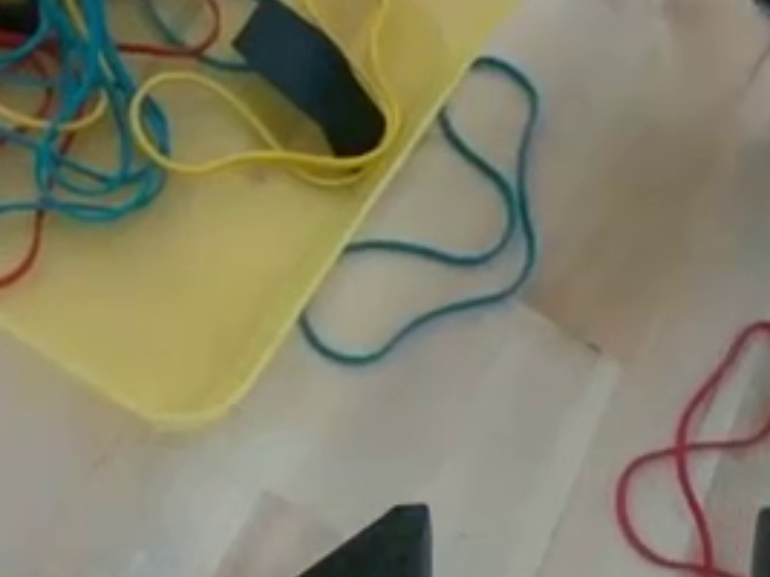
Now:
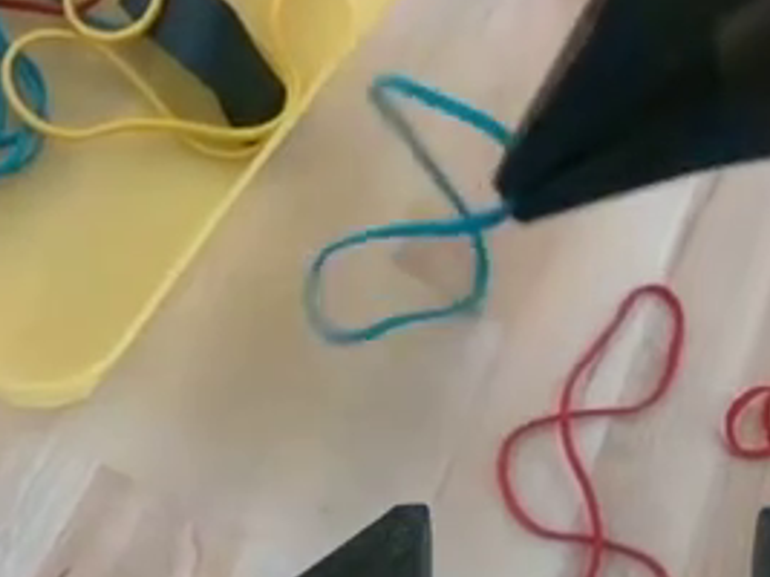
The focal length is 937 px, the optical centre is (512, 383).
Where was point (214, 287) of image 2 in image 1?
[329, 322]
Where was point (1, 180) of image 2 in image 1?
[132, 215]
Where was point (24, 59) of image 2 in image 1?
[149, 100]
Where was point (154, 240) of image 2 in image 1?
[273, 278]
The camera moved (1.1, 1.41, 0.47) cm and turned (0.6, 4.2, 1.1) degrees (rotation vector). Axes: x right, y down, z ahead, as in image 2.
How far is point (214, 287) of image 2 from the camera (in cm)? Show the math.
In image 1: (329, 322)
Lens distortion: small
Without the rotation = (329, 322) rotated by (-0.6, -4.2, -1.1) degrees = (256, 335)
Shift in y = 335 - 287 = 48 px
Pixels from centre = 335 - 383 = -48 px
Depth = (focal length * move down - pixels from centre * move ahead) / shift = (937 * 1.41 - (-48) * 0.47) / 48 = (1321.17 - (-22.56)) / 48 = 1343.73 / 48 = 28.0 cm
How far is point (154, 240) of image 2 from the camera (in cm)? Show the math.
In image 1: (273, 278)
Lens distortion: small
Without the rotation = (273, 278) rotated by (-0.6, -4.2, -1.1) degrees = (197, 291)
Shift in y = 291 - 240 = 51 px
Pixels from centre = 291 - 383 = -92 px
Depth = (focal length * move down - pixels from centre * move ahead) / shift = (937 * 1.41 - (-92) * 0.47) / 51 = (1321.17 - (-43.24)) / 51 = 1364.41 / 51 = 26.8 cm
